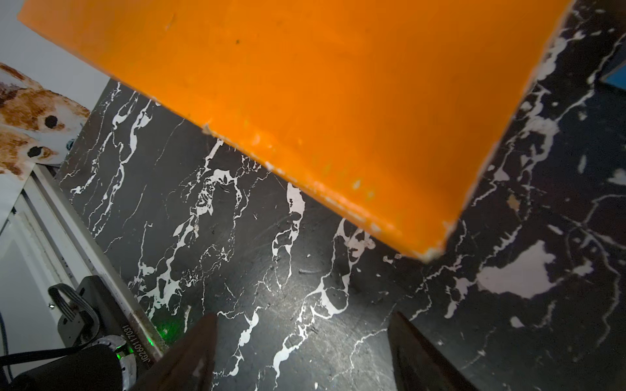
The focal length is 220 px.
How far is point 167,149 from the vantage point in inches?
9.68

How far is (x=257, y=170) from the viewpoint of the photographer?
0.20 metres

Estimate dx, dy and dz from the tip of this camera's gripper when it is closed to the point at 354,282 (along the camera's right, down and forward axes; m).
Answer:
(0.036, 0.007, 0.066)

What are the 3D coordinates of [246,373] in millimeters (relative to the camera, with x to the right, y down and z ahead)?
(-47, 132, 176)

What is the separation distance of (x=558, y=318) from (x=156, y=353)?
306mm

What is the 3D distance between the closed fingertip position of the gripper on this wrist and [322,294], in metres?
0.08

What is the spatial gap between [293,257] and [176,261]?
0.408 feet

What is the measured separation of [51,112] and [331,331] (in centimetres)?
44.5

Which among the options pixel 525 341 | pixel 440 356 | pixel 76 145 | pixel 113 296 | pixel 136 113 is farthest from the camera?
pixel 76 145

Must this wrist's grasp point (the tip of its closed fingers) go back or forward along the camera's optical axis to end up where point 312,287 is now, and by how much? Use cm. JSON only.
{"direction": "forward", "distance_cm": 7.5}

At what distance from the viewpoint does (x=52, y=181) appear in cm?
31.2

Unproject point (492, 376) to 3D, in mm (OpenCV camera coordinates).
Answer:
(112, 99, 129)

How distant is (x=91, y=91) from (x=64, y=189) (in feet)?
0.44

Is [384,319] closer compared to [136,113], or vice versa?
[384,319]

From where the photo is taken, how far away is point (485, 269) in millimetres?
138

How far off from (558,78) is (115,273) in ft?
1.36

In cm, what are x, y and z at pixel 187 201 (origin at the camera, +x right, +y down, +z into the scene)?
(-12.0, 0.4, 22.4)

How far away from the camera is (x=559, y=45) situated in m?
0.14

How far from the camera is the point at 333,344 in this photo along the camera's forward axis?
0.16 meters

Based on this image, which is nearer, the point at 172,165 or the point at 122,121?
the point at 172,165

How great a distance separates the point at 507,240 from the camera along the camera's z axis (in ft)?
0.45

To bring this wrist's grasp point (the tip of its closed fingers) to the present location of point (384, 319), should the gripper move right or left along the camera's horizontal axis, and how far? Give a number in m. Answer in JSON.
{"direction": "right", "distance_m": 0.055}

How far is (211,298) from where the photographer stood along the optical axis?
0.646ft

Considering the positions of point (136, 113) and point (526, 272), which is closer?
point (526, 272)

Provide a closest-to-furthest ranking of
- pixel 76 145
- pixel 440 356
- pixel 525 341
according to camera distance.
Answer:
pixel 440 356 → pixel 525 341 → pixel 76 145

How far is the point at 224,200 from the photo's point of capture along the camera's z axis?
8.25 inches

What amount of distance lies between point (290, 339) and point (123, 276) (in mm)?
199
